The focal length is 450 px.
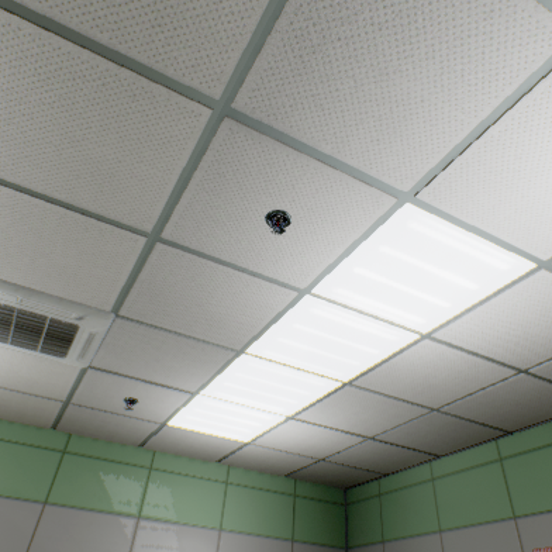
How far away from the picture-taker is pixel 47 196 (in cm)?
241

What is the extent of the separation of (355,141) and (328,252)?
0.80m

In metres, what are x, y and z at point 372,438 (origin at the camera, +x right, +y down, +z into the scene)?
(1.06, 1.72, 5.15)

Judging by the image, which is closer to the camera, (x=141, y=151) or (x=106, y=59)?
(x=106, y=59)

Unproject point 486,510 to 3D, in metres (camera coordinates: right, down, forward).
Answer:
(2.12, 2.30, 4.79)

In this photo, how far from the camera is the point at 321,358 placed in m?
3.67

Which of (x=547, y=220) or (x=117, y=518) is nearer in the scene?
(x=547, y=220)

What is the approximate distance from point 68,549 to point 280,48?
5.50 metres

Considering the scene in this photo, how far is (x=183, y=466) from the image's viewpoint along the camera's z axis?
238 inches

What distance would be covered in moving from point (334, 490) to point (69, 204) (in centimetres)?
588

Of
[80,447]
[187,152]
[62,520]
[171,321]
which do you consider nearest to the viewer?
[187,152]

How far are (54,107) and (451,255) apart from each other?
2.15 m

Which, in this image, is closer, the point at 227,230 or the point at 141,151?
the point at 141,151

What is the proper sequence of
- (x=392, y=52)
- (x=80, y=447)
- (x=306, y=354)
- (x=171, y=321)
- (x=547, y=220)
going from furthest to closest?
1. (x=80, y=447)
2. (x=306, y=354)
3. (x=171, y=321)
4. (x=547, y=220)
5. (x=392, y=52)

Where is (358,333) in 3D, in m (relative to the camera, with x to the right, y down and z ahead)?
(0.60, 0.39, 3.31)

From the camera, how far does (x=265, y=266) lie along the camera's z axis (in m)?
2.75

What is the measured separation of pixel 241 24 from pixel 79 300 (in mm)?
2329

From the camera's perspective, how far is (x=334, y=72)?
1.68 meters

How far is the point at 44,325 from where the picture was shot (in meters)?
3.44

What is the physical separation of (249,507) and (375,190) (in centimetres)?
527

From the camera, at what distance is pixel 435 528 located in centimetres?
530

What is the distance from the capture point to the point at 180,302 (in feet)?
10.3

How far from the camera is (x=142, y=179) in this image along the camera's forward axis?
224 centimetres
